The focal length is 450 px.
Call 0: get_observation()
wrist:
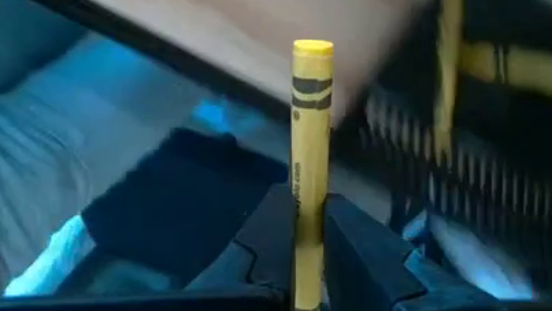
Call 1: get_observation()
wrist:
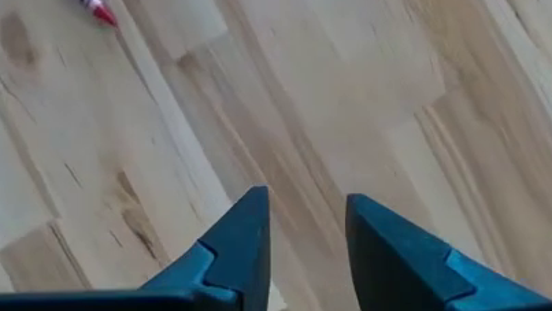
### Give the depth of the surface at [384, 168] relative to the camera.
23.2 centimetres

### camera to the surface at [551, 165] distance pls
22.4 centimetres

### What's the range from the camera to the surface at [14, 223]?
25.1 centimetres

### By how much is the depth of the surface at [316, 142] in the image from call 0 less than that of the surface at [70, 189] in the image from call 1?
15.1 centimetres

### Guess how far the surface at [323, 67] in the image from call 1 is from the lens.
23.4 centimetres

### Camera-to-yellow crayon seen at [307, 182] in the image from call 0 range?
10.0 centimetres

